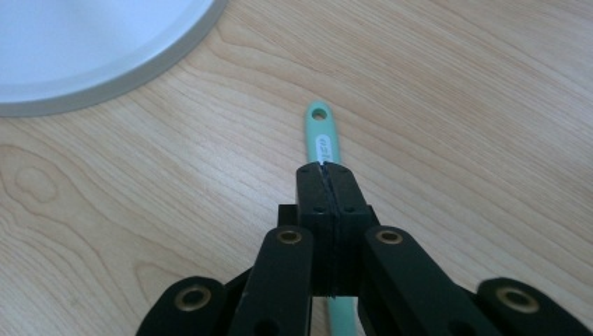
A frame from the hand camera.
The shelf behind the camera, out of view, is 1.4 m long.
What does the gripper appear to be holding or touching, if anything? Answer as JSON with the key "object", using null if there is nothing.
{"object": "slim mint-green handle"}
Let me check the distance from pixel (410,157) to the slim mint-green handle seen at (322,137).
4.5 cm
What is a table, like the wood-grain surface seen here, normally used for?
It is normally used for putting things on, such as when working or eating.
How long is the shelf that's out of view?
1.4 m
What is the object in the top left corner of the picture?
It is a pale, round, rimmed object that looks like a plate or tray, only partly in view.
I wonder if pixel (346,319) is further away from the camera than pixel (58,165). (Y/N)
N
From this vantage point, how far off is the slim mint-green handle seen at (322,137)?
14.6 cm
